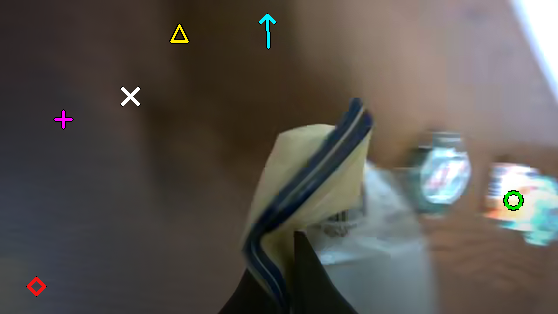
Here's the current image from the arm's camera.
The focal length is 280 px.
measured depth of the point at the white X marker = 15 cm
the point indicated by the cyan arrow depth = 19 cm
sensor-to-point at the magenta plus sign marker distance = 14 cm
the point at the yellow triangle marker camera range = 16 cm
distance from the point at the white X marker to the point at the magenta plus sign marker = 3 cm
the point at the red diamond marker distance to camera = 14 cm
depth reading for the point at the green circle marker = 42 cm
